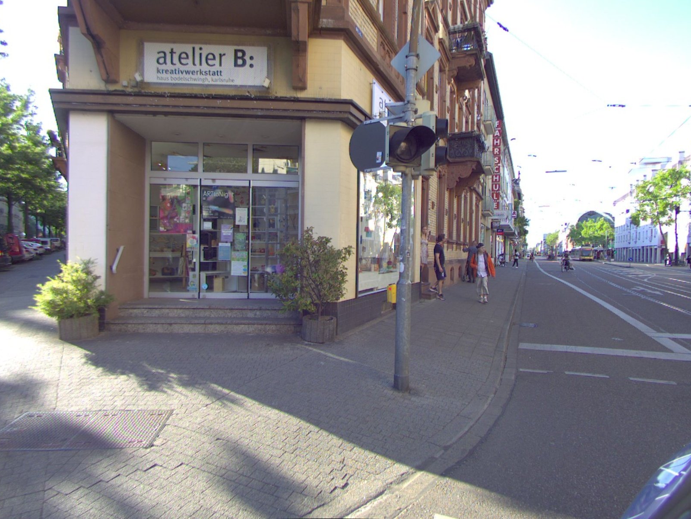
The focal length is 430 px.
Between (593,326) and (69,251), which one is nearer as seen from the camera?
(69,251)

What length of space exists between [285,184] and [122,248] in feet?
9.66

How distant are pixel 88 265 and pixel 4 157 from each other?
105ft

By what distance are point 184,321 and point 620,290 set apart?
1724 centimetres

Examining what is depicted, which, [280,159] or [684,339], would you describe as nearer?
[684,339]

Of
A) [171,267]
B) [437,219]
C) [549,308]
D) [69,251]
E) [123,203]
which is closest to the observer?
[69,251]

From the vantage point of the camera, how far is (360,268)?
23.6 feet

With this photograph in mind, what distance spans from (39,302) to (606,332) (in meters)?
9.76

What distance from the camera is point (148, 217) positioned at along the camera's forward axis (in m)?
7.62

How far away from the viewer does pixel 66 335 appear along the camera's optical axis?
228 inches

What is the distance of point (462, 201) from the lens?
19912 mm

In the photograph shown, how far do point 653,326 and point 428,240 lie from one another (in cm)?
548

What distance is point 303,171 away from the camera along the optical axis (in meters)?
6.52

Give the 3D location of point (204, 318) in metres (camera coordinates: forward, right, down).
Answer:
(6.47, -2.15, 0.87)

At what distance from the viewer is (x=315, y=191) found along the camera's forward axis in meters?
6.60

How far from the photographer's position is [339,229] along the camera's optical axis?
6649 mm

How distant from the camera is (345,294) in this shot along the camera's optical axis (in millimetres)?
6838

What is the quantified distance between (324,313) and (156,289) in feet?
14.3

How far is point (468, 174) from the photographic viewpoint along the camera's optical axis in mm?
15950

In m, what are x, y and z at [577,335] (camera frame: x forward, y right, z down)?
(8.32, 4.39, 1.38)

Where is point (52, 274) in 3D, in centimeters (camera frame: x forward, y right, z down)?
(594, -417, 21)

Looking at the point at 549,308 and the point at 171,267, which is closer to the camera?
the point at 171,267

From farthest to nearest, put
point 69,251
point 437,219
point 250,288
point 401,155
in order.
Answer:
point 437,219 > point 250,288 > point 69,251 > point 401,155
